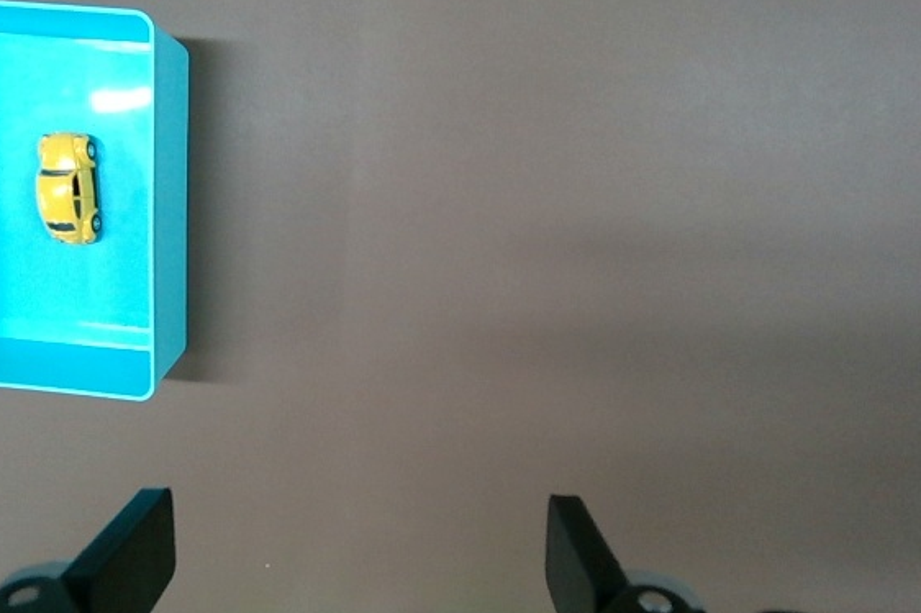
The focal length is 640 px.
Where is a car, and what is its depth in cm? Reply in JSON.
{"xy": [69, 189], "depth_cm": 58.2}
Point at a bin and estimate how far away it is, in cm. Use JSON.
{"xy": [171, 204], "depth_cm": 56.9}
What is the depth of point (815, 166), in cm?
58.8
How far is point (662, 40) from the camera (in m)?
0.57
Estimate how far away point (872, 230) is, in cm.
59.8
